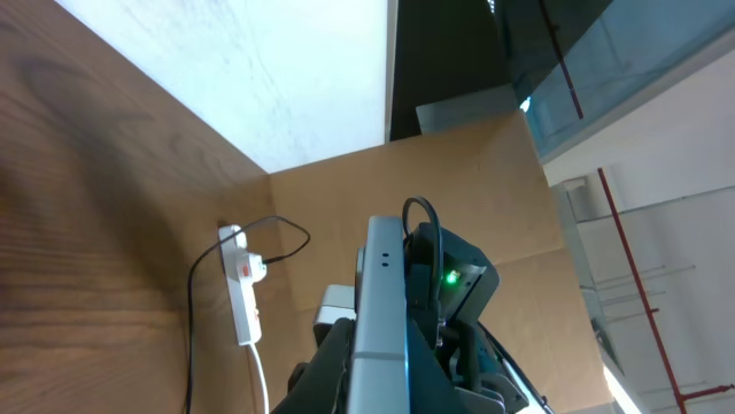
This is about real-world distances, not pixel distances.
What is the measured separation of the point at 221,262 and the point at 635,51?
2.134 meters

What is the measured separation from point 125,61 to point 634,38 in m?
2.207

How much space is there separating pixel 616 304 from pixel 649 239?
22.81 inches

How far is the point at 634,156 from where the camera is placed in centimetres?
261.1

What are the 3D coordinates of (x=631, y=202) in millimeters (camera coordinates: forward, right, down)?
(3017, 2127, -36)

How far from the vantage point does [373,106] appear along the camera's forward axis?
825mm

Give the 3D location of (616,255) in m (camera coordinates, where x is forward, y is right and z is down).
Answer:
(3.032, 2.015, 0.396)

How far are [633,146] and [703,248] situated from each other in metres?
1.298

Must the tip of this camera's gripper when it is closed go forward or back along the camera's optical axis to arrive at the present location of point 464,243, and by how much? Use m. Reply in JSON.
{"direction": "forward", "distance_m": 0.191}

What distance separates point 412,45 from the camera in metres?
0.709

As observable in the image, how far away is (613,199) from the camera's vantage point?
3.077m

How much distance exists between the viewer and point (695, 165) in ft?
8.188

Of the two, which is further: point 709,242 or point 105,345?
point 709,242

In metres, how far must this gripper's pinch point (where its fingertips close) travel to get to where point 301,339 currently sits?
1.011

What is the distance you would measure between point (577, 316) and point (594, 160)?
6.549 ft

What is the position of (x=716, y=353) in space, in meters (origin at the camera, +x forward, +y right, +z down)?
(2.798, 2.614, 1.103)

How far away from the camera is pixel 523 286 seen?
39.50 inches

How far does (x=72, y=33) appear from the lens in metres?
0.397

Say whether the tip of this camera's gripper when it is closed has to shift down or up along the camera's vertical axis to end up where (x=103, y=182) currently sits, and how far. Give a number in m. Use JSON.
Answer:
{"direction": "up", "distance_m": 0.061}

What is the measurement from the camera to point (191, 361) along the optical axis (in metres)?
0.479

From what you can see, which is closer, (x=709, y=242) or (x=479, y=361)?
(x=479, y=361)

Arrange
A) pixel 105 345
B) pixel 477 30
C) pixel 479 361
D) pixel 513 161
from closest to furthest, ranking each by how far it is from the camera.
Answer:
pixel 479 361
pixel 105 345
pixel 477 30
pixel 513 161

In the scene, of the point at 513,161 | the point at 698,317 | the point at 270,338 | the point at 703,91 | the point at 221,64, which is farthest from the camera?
the point at 698,317

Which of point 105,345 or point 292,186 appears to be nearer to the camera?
point 105,345

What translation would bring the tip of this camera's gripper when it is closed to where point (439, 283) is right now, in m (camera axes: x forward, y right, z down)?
(0.143, 0.045, 0.015)

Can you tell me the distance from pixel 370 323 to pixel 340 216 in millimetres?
995

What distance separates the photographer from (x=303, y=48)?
56.1cm
